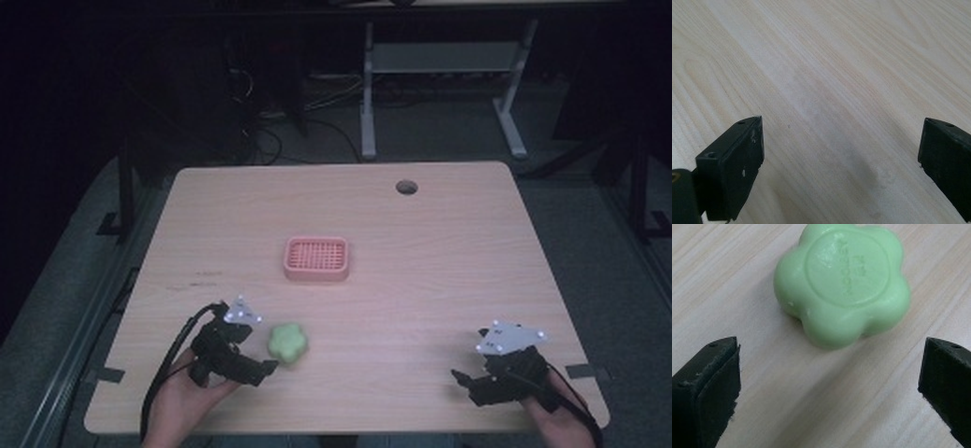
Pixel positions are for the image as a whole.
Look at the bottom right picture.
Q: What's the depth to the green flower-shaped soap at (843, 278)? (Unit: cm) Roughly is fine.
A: approx. 11 cm
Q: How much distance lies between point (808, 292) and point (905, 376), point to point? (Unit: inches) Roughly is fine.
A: approx. 3 in
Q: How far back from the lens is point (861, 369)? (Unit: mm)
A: approx. 140 mm
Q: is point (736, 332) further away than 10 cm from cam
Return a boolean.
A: true
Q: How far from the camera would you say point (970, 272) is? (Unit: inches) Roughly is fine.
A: approx. 6 in
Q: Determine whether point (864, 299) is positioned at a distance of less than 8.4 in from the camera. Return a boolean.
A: true
